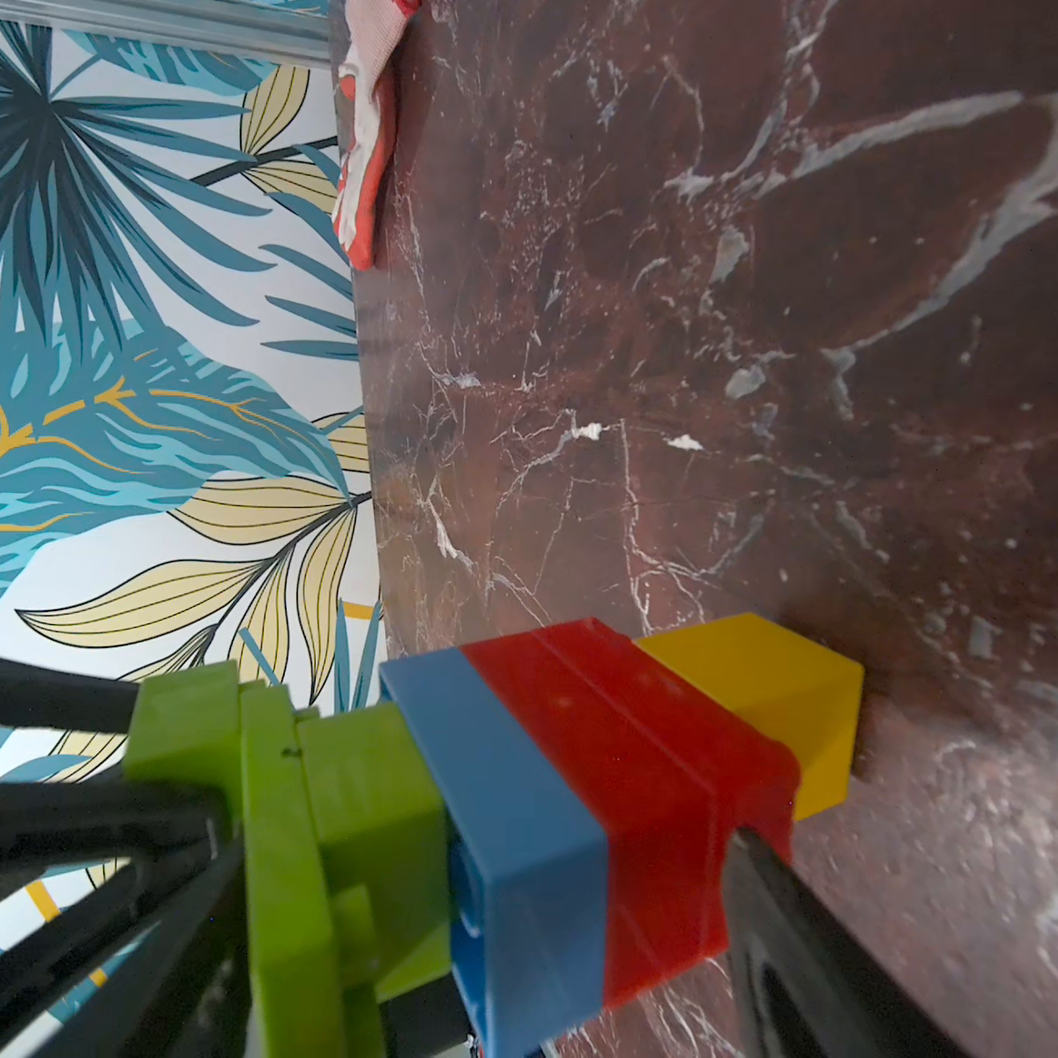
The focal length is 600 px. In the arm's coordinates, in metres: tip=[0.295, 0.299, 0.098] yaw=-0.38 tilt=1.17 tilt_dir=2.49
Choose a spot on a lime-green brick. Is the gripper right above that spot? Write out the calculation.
Lime-green brick: at (379, 817)
Going straight down, the gripper lands at: (884, 730)
Offset right in the picture ≈ -0.005 m
Offset up in the picture ≈ 0.009 m (measured in the arm's xy plane; from this camera angle, the point appears below the landing spot)
Picture right, in the arm's axes = (cos(yaw), sin(yaw)) = (cos(-0.38), sin(-0.38)) = (0.929, -0.371)
Picture up, in the arm's axes = (-sin(yaw), cos(yaw)) = (0.371, 0.929)
Move = offset right × picture right + offset up × picture up = -0.005 × (0.929, -0.371) + 0.009 × (0.371, 0.929) = (-0.001, 0.010) m
Target = tip + move = (0.295, 0.299) + (-0.001, 0.010) = (0.294, 0.309) m
Distance to move = √((-0.001)² + 0.010²) = 0.010 m
Lined up (within 0.02 m)? 0.010 < 0.02, so yes
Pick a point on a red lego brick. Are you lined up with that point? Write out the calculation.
Red lego brick: at (644, 795)
Going straight down, the gripper lands at: (884, 730)
Offset right in the picture ≈ 0.008 m (measured in the arm's xy plane; from this camera angle, the point appears left of the landing spot)
Offset up in the picture ≈ 0.010 m (measured in the arm's xy plane; from this camera angle, the point appears below the landing spot)
Picture right, in the arm's axes = (cos(yaw), sin(yaw)) = (cos(-0.38), sin(-0.38)) = (0.929, -0.371)
Picture up, in the arm's axes = (-sin(yaw), cos(yaw)) = (0.371, 0.929)
Move = offset right × picture right + offset up × picture up = 0.008 × (0.929, -0.371) + 0.010 × (0.371, 0.929) = (0.011, 0.006) m
Target = tip + move = (0.295, 0.299) + (0.011, 0.006) = (0.306, 0.305) m
Distance to move = √(0.011² + 0.006²) = 0.013 m
Lined up (within 0.02 m)? 0.013 < 0.02, so yes
